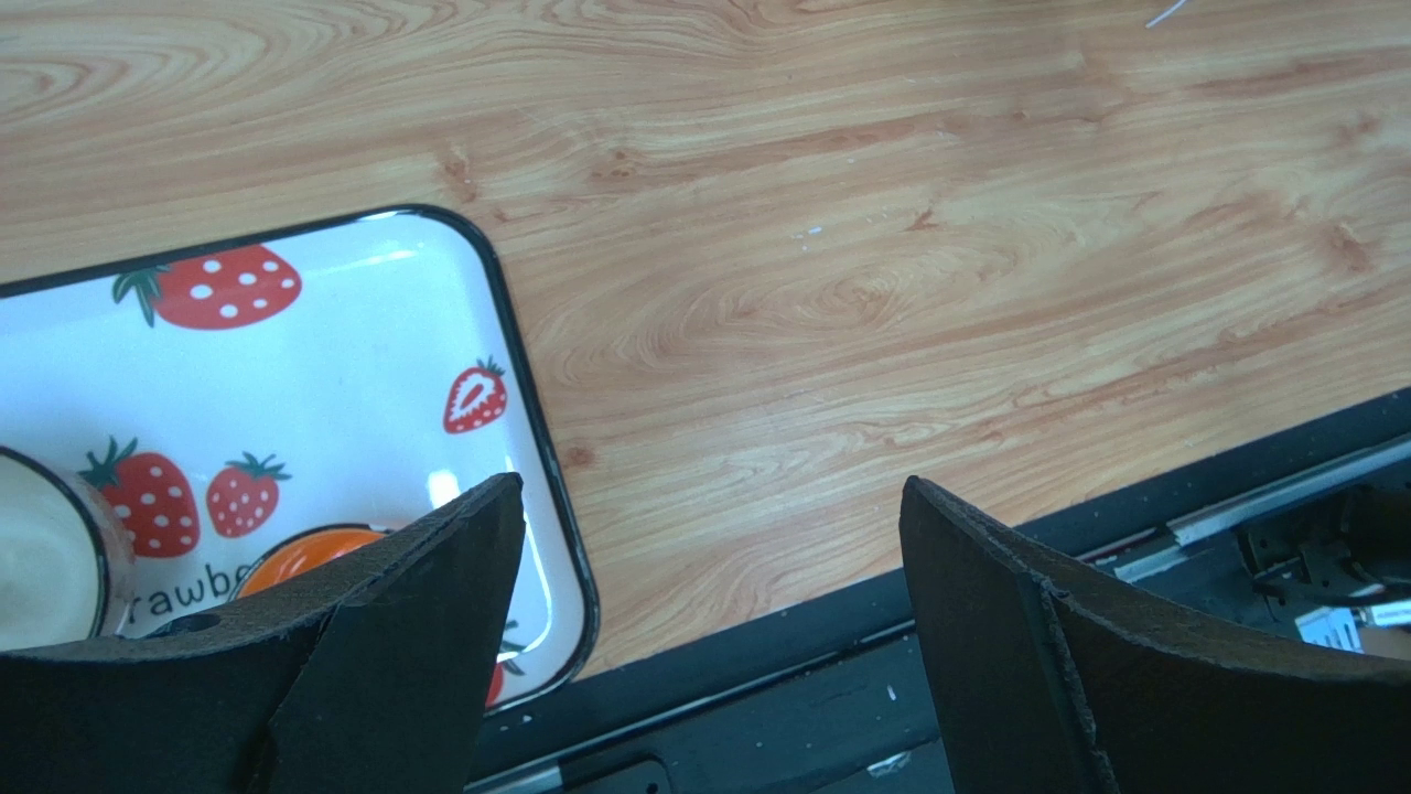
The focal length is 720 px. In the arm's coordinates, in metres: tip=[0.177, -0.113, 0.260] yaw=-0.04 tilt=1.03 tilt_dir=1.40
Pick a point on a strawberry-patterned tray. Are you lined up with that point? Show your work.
Strawberry-patterned tray: at (332, 363)
Spot straight below the gripper: (616, 499)
Offset right in the image ≈ -0.149 m
Offset up in the image ≈ 0.067 m
Image right, in the arm's axes = (cos(yaw), sin(yaw)) = (cos(-0.04), sin(-0.04)) = (0.999, -0.040)
Image up, in the arm's axes = (-sin(yaw), cos(yaw)) = (0.040, 0.999)
Move = offset right · image right + offset up · image up = -0.149 · (0.999, -0.040) + 0.067 · (0.040, 0.999) = (-0.146, 0.073) m
Target = tip + move = (0.177, -0.113) + (-0.146, 0.073) = (0.031, -0.040) m
Distance to move = √((-0.146)² + 0.073²) = 0.163 m
Lined up (within 0.02 m)? 0.163 ≥ 0.02, so no
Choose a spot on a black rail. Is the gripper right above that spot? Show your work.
Black rail: at (1076, 532)
Spot straight below the gripper: (616, 499)
Offset right in the image ≈ 0.298 m
Offset up in the image ≈ -0.018 m
Image right, in the arm's axes = (cos(yaw), sin(yaw)) = (cos(-0.04), sin(-0.04)) = (0.999, -0.040)
Image up, in the arm's axes = (-sin(yaw), cos(yaw)) = (0.040, 0.999)
Move = offset right · image right + offset up · image up = 0.298 · (0.999, -0.040) + (-0.018) · (0.040, 0.999) = (0.297, -0.030) m
Target = tip + move = (0.177, -0.113) + (0.297, -0.030) = (0.474, -0.143) m
Distance to move = √(0.297² + (-0.030)²) = 0.299 m
Lined up (within 0.02 m)? 0.299 ≥ 0.02, so no
